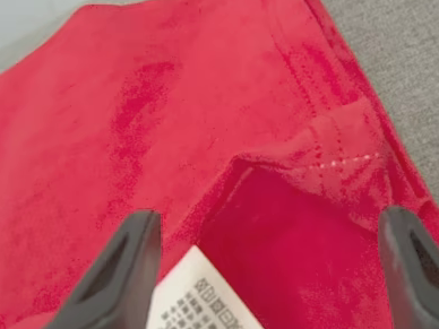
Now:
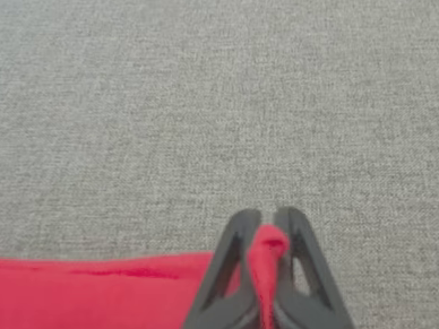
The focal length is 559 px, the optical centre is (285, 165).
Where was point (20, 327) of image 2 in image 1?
[138, 182]
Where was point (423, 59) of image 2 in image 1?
out of view
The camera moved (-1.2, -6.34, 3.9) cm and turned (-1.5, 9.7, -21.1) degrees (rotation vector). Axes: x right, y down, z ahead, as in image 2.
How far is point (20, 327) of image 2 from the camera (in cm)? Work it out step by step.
In image 1: (138, 182)
Lens distortion: small
With the camera's turn undone = (138, 182) rotated by (1.5, -9.7, 21.1) degrees = (40, 93)
Disparity in y = 93 - 327 = -234 px
Pixels from centre = 93 - 165 = -72 px
Depth = (focal length * move down - pixels from centre * move ahead) / disparity = (559 * (-6.34) - (-72) * 3.9) / (-234) = (-3544.06 - (-280.8)) / (-234) = -3263.26 / (-234) = 13.9 cm
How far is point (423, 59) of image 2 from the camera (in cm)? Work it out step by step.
In image 1: out of view, so can't triangulate
Depth by eye: about 21.6 cm
